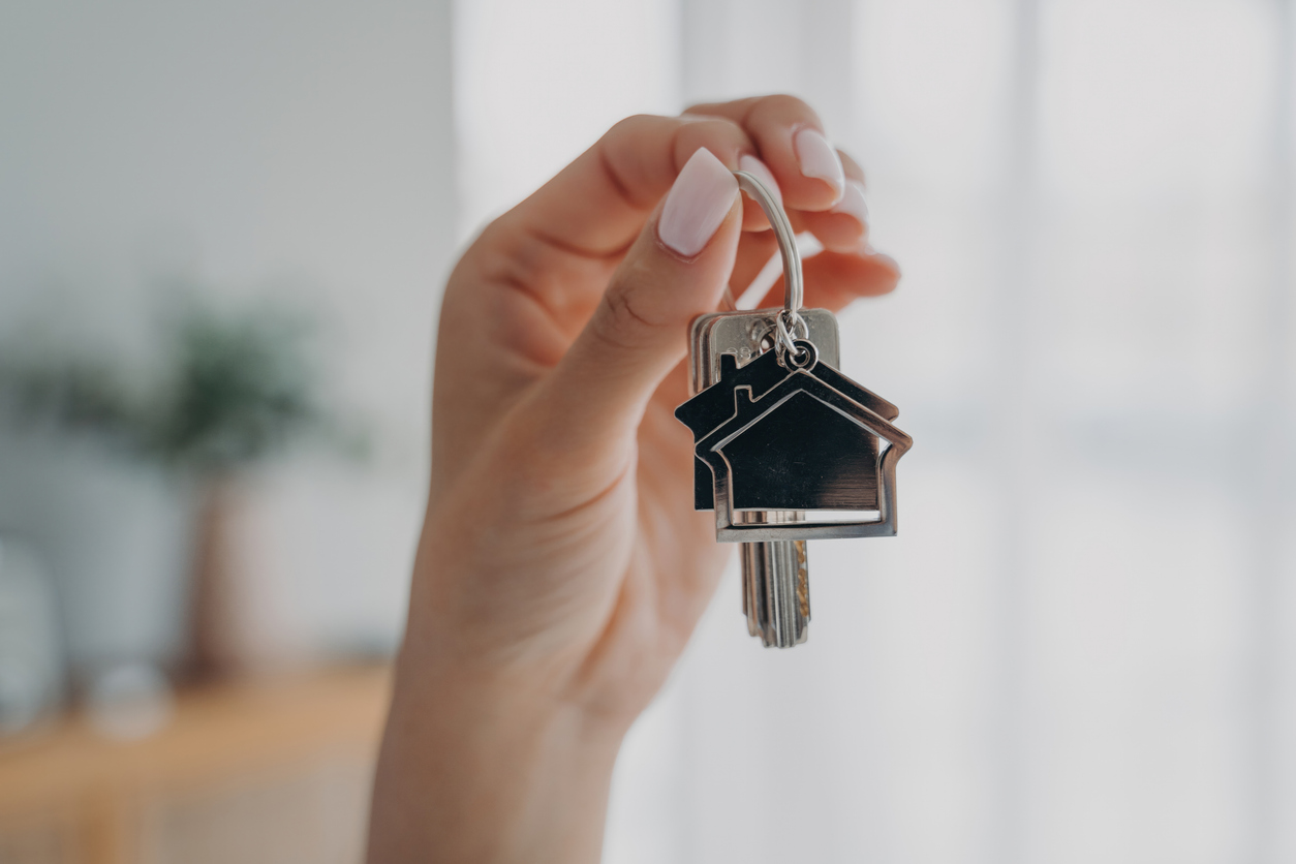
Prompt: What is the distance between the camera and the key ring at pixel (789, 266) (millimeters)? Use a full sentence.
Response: The distance from the camera to the key ring at pixel (789, 266) is 199 millimetres.

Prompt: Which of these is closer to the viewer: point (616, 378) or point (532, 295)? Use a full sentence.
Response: Looking at point (616, 378) and point (532, 295), the camera sits closer to point (616, 378).

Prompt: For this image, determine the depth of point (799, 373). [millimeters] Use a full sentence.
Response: Seen from the camera, point (799, 373) lies at a depth of 189 millimetres.

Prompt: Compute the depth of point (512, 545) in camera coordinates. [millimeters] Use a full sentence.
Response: Along the camera's viewing axis, point (512, 545) is 260 millimetres out.

